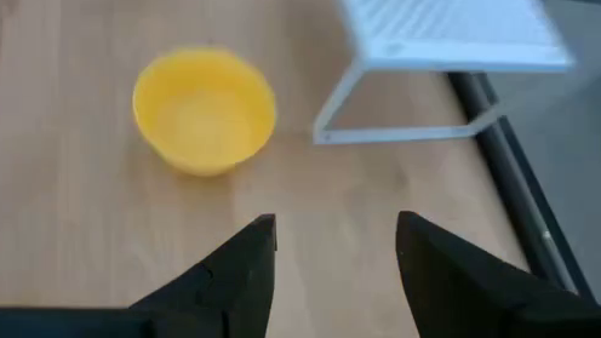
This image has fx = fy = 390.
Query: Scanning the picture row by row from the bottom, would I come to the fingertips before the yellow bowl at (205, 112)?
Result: Yes.
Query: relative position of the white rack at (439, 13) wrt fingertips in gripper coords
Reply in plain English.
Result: The arm brings its fingertips to the white rack by translating the gripper 11.0 centimeters right, 5.7 centimeters up and 25.7 centimeters forward.
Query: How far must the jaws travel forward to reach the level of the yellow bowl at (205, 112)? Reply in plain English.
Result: Looking down the gripper's axis, the fingertips are behind the yellow bowl by 27.0 centimeters.
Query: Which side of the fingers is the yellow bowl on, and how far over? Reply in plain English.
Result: The TCP must translate sideways to align with the yellow bowl, by 9.7 centimeters left.
